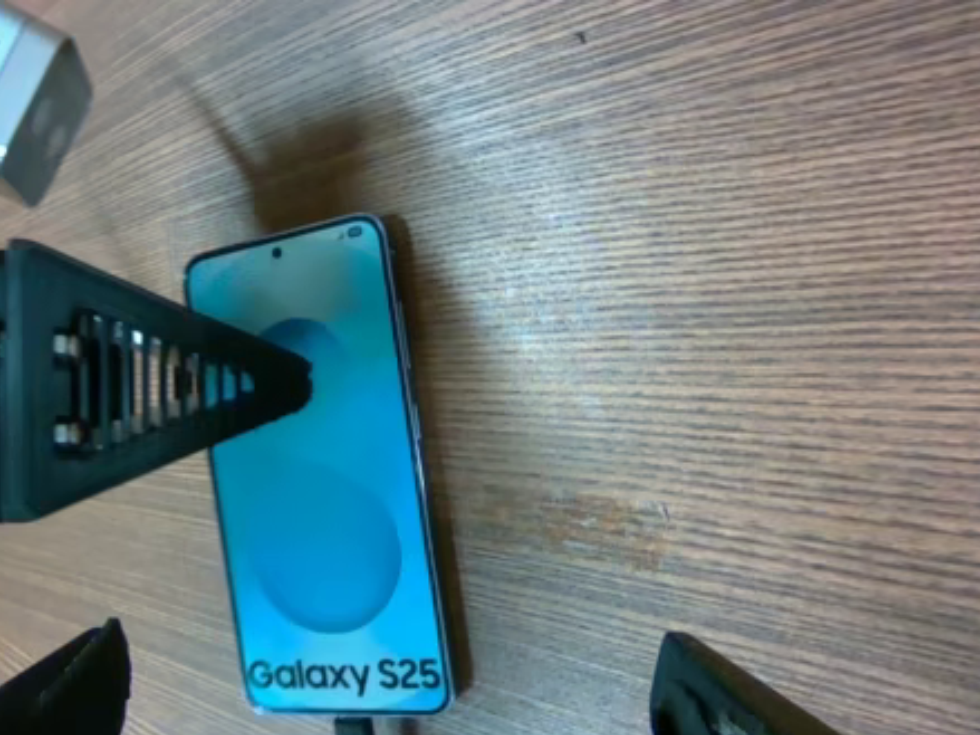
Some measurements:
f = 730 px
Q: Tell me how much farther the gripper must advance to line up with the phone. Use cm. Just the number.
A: 11
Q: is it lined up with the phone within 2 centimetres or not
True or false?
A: False
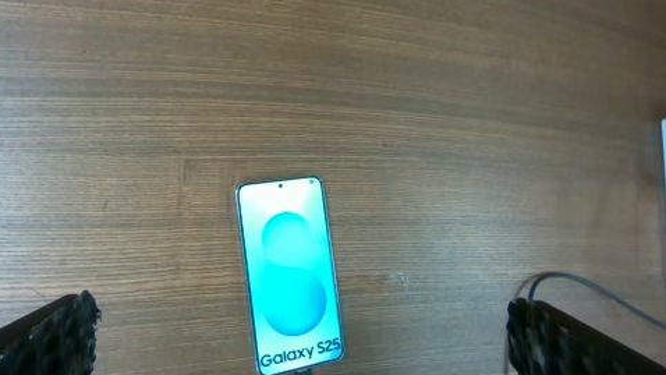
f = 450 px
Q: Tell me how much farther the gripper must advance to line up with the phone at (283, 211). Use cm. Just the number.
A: 23
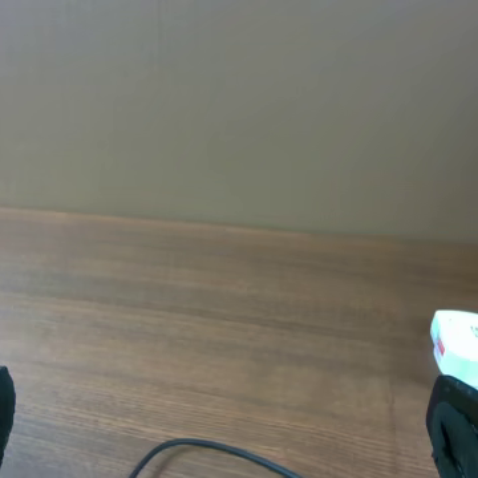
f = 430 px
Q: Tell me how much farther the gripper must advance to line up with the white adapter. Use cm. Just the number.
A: 19
